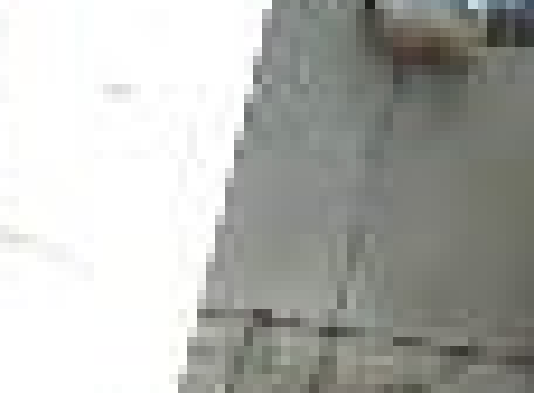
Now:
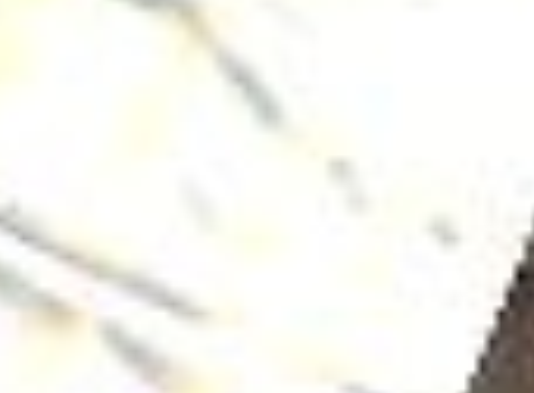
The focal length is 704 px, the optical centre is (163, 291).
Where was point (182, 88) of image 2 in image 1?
out of view
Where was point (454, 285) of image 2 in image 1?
out of view
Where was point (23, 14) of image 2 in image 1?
out of view
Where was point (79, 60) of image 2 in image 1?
out of view
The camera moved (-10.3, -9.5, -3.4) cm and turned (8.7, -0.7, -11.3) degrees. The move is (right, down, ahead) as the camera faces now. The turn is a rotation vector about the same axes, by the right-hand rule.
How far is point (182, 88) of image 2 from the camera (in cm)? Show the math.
In image 1: out of view, so can't triangulate
Estimated depth ≈ 27.3 cm
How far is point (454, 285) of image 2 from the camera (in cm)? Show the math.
In image 1: out of view, so can't triangulate
Estimated depth ≈ 34.1 cm
